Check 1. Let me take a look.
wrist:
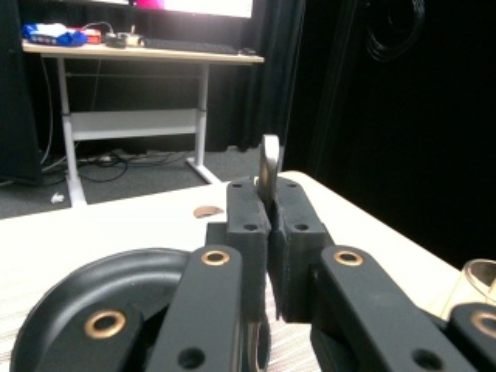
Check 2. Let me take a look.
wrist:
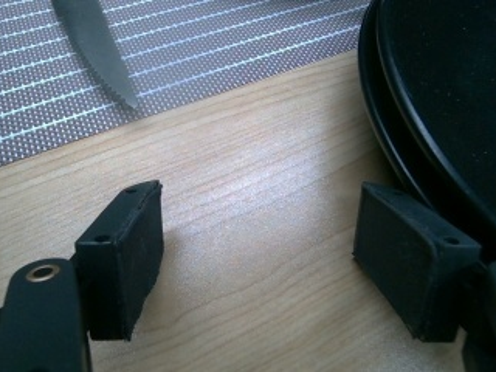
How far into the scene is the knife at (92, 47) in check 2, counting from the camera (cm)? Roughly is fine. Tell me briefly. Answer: Around 14 centimetres.
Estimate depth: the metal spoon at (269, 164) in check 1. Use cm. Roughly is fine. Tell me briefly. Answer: 10 centimetres.
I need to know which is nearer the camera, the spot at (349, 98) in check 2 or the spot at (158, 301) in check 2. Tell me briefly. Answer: The spot at (158, 301) in check 2 is in front.
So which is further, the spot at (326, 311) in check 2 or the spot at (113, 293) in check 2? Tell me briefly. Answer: The spot at (326, 311) in check 2 is more distant.
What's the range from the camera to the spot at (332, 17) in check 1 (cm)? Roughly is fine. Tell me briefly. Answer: The depth is 132 centimetres.
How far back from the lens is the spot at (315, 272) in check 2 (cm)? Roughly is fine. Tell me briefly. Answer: The camera is 10 centimetres from the spot at (315, 272) in check 2.
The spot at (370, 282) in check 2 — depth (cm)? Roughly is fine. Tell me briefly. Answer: The depth is 10 centimetres.
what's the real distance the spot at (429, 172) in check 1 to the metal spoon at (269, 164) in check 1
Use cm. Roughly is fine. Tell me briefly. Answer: Looks like 128 centimetres.
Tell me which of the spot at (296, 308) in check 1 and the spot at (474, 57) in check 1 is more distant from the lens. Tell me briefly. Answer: The spot at (474, 57) in check 1 is the more distant one.
